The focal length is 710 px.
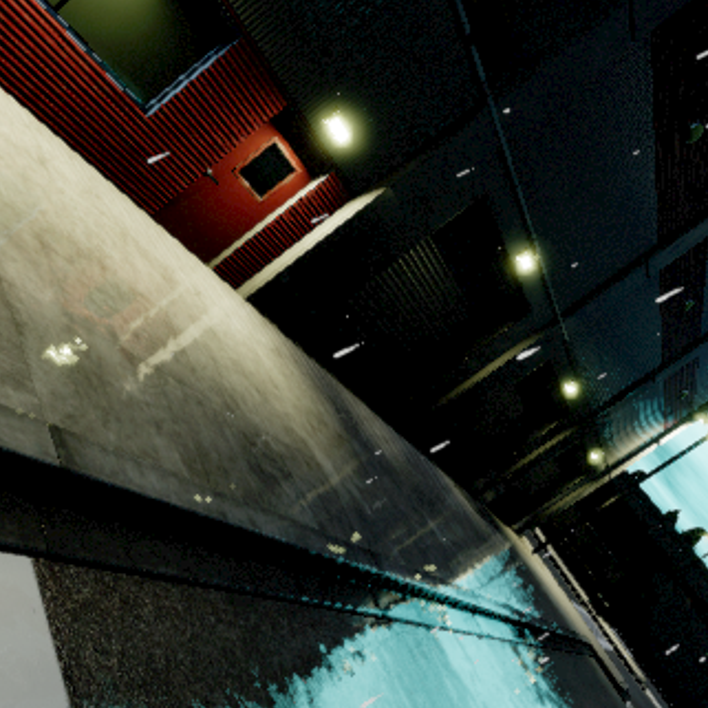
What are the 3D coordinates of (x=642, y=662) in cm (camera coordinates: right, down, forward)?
(2886, 3100, 7051)

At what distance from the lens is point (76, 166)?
7.99m

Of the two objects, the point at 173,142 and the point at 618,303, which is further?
the point at 618,303

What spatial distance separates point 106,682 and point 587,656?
90.8 feet

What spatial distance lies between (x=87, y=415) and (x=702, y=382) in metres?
28.6

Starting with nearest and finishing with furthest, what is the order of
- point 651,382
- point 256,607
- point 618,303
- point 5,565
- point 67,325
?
1. point 5,565
2. point 67,325
3. point 256,607
4. point 618,303
5. point 651,382

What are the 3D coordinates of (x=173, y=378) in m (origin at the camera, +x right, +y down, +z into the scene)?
(-1.63, 0.22, 6.27)

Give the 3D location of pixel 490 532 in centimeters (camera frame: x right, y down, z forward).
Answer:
(430, 568, 2229)

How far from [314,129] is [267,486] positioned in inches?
220

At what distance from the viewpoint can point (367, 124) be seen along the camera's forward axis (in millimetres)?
10446

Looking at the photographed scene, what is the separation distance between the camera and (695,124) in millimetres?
14449

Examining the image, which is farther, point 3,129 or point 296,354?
point 296,354

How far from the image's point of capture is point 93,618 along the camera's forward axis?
12.0 ft

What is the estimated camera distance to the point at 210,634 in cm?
456

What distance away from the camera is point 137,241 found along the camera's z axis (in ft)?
26.9

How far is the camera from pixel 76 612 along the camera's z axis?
3.57m

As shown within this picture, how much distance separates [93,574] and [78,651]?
0.56 m

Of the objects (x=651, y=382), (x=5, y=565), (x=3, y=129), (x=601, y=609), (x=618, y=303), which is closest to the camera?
(x=5, y=565)

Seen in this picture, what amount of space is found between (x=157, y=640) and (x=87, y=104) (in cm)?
648

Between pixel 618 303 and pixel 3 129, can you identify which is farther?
pixel 618 303

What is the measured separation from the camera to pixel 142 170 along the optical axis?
9.17 metres

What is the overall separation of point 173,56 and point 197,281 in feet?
9.08

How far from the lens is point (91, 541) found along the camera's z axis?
3957 millimetres
